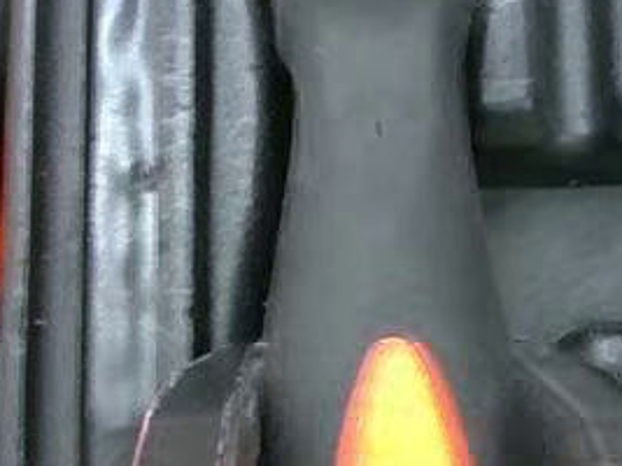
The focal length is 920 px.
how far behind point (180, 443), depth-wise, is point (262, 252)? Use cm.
3.2
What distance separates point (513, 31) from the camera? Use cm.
10.4
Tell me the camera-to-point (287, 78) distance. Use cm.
10.6
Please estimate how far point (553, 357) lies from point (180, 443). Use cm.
3.6
